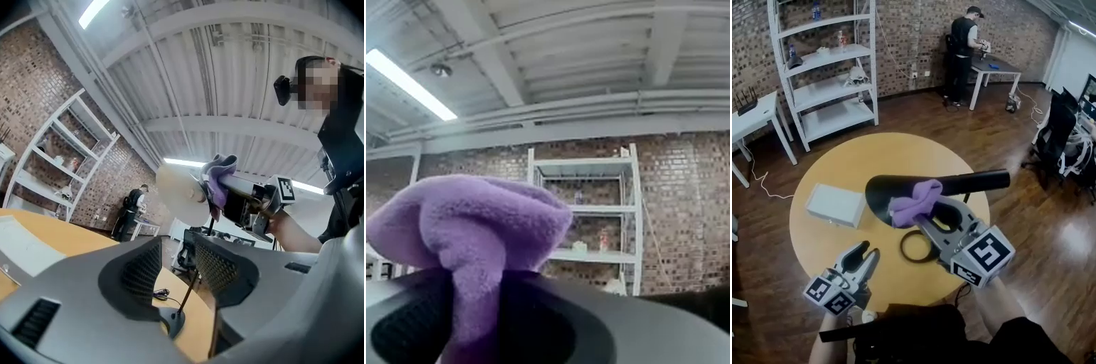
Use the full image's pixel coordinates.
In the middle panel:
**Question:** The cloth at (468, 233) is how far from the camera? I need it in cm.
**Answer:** 8.3 cm.

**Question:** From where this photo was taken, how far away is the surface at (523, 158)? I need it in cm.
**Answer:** 276.4 cm.

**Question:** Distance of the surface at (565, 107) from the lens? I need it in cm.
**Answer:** 236.3 cm.

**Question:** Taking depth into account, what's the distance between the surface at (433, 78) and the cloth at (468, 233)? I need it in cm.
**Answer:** 277.3 cm.

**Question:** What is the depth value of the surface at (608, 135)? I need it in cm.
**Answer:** 256.5 cm.

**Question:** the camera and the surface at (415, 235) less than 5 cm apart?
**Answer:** No.

